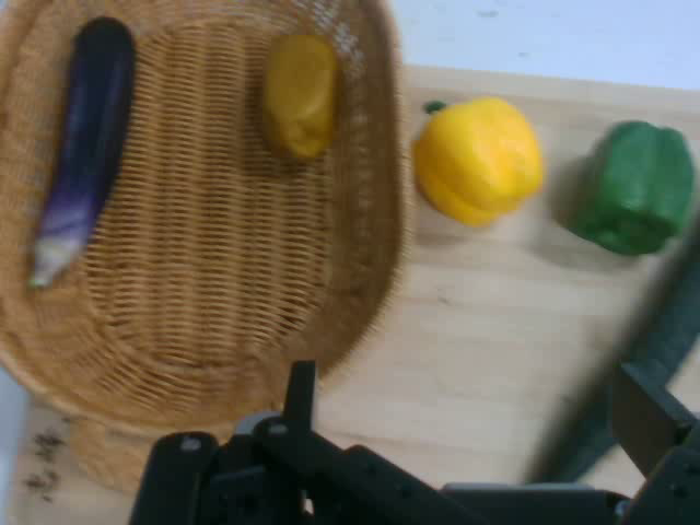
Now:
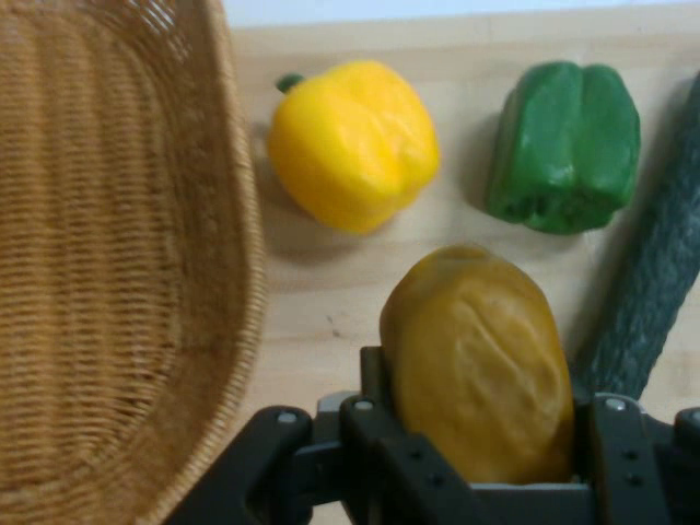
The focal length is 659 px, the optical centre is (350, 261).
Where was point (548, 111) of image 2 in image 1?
[630, 155]
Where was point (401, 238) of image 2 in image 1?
[500, 237]
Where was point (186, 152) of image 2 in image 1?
[350, 148]
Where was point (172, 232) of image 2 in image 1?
[331, 204]
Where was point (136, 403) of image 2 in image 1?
[294, 321]
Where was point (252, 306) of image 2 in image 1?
[402, 253]
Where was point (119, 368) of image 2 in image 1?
[284, 294]
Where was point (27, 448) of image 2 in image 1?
[215, 339]
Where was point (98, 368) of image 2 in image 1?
[270, 291]
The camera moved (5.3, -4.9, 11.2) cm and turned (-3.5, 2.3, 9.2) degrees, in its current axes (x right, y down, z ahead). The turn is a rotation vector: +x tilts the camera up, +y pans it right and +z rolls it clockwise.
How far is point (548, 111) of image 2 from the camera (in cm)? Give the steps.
Same point in image 1: (630, 155)
Lens distortion: small
With the camera's turn undone = (630, 155) rotated by (3.5, -2.3, -9.2) degrees = (579, 74)
Disparity in y = 74 - 111 = -37 px
Pixels from centre = 74 - 261 = -187 px
Depth = (focal length * move down - pixels from centre * move ahead) / disparity = (659 * (-4.9) - (-187) * 11.2) / (-37) = (-3229.1 - (-2094.4)) / (-37) = -1134.7 / (-37) = 30.7 cm
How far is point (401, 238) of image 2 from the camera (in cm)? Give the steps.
Same point in image 1: (500, 237)
Lens distortion: small
With the camera's turn undone = (500, 237) rotated by (3.5, -2.3, -9.2) degrees = (464, 176)
Disparity in x = 464 - 401 = 63 px
Pixels from centre = 464 - 350 = 114 px
Depth = (focal length * move right - pixels from centre * move ahead) / disparity = (659 * 5.3 - 114 * 11.2) / 63 = (3492.7 - 1276.8) / 63 = 2215.9 / 63 = 35.2 cm
